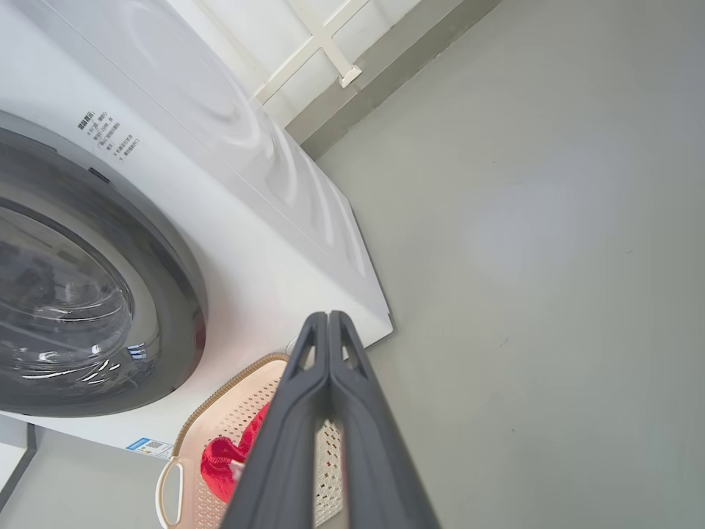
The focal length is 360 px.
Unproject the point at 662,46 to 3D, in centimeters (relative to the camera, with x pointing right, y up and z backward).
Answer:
(46.2, 32.4, -55.1)

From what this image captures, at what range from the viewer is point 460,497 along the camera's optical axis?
38.2cm

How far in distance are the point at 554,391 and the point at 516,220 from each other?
25.3cm

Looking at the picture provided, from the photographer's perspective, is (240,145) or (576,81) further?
(576,81)

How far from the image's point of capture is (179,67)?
427mm

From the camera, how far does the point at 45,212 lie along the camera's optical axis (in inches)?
11.67

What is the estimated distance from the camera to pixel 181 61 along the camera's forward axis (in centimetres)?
44.5

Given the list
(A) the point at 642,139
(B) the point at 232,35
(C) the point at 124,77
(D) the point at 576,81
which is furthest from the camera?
(B) the point at 232,35

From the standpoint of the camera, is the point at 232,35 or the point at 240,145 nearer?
the point at 240,145

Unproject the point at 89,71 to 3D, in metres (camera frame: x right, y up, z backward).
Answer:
(-0.213, 0.158, -0.267)

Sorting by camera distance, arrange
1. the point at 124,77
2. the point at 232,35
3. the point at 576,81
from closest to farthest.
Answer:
the point at 124,77
the point at 576,81
the point at 232,35

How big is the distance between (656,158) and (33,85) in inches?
26.04

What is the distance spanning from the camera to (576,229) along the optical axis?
0.480m

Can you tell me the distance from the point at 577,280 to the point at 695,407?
16.5cm

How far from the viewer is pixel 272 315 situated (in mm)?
470

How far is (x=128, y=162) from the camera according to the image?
30.7 cm

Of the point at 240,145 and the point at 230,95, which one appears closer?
the point at 240,145

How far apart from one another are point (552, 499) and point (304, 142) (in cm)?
90.6

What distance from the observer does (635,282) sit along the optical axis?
402mm

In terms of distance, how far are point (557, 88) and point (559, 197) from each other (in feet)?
0.835

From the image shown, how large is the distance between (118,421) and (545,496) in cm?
61.5

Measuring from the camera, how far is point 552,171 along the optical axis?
1.816ft

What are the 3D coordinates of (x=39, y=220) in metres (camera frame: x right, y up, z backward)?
(-0.294, 0.042, -0.306)
